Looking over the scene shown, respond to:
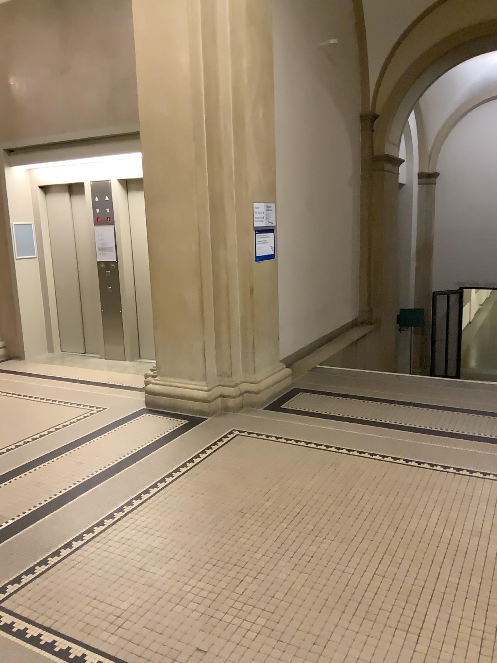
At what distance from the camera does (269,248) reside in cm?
497

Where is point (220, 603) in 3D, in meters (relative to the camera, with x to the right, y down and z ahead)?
(-0.12, 1.20, 2.37)

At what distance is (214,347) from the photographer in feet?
16.1

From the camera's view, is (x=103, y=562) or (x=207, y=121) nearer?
(x=103, y=562)

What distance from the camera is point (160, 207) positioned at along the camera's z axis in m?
4.58

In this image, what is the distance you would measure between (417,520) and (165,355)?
2.65 meters

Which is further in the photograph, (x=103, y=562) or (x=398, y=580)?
(x=103, y=562)

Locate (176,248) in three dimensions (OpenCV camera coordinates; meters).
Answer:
(-0.61, -0.64, 4.68)

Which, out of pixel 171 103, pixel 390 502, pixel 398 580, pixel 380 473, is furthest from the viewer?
pixel 171 103

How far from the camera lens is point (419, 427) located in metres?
4.29

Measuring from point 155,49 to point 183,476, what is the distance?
3.25 m

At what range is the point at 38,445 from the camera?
4145 millimetres

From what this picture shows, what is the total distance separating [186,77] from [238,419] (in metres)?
2.82

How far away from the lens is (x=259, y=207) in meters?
4.88

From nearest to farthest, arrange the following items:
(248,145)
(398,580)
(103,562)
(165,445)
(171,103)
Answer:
(398,580) → (103,562) → (165,445) → (171,103) → (248,145)

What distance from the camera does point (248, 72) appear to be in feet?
15.4

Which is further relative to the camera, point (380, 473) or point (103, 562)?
point (380, 473)

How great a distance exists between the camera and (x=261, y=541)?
9.28 feet

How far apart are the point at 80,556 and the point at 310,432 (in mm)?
2059

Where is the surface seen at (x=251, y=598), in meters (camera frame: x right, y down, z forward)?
(0.02, 1.19, 2.40)

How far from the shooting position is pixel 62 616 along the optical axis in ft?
7.62

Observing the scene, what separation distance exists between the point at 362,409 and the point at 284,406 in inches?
26.3

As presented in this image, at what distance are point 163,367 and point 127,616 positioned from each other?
2.77 m
